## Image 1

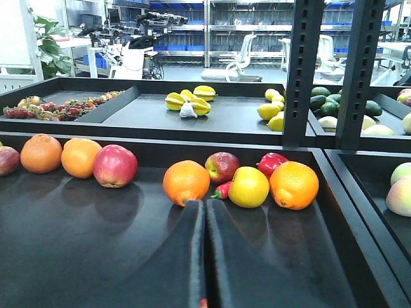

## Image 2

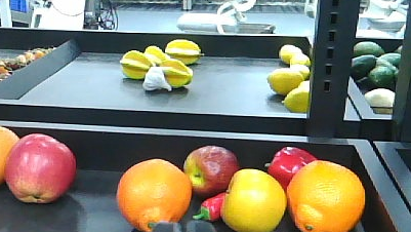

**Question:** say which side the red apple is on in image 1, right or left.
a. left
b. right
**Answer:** a. left

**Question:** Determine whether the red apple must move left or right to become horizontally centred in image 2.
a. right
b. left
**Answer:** a. right

